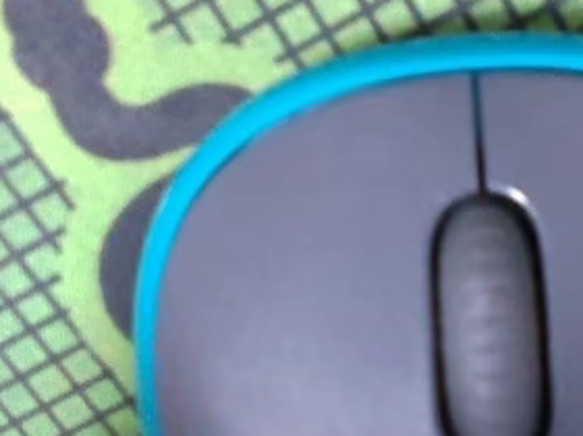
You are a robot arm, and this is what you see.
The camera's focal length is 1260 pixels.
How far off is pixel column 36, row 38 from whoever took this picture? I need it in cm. 12.0 centimeters
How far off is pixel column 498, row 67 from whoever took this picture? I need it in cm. 10.1 centimeters
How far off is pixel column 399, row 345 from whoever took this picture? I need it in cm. 9.8 centimeters
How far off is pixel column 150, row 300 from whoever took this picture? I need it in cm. 10.5 centimeters
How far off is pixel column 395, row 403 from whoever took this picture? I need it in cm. 9.7 centimeters
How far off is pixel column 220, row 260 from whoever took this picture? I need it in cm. 10.2 centimeters
